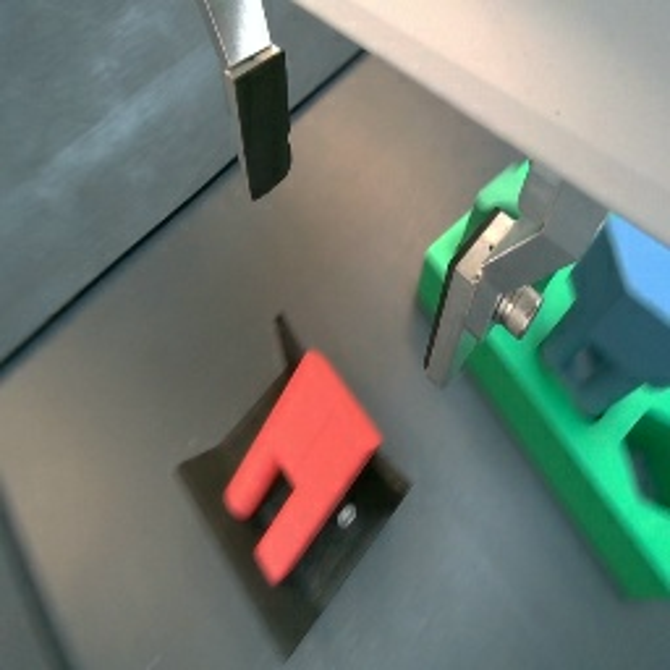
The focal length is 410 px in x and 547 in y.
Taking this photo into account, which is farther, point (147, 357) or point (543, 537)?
point (147, 357)

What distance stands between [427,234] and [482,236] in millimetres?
289

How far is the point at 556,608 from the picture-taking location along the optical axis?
28.3cm

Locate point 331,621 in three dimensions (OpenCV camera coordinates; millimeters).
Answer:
(3, 150, 283)

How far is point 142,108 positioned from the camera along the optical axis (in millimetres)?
368

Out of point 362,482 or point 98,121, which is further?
point 98,121

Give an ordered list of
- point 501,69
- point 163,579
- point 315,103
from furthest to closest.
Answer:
1. point 315,103
2. point 163,579
3. point 501,69

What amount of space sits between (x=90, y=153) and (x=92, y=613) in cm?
28.0

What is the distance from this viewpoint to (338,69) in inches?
17.87

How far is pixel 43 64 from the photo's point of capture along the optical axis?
333mm

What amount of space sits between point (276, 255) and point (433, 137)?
18.9cm

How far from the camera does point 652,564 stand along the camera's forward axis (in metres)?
0.248

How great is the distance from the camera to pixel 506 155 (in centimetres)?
41.1

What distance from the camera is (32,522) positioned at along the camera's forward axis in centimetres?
30.9

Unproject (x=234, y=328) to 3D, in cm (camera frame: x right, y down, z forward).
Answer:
(-8.1, -0.4, 35.7)

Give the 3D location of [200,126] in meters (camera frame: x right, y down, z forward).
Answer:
(-0.122, -0.150, 0.391)

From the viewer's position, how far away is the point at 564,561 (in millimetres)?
292

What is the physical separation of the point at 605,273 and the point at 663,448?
153 mm

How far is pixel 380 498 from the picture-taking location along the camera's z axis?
298 millimetres

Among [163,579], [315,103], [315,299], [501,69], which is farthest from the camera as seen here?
[315,103]

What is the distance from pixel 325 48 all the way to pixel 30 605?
0.457 m

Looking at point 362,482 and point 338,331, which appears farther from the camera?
point 338,331

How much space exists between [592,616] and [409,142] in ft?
1.119
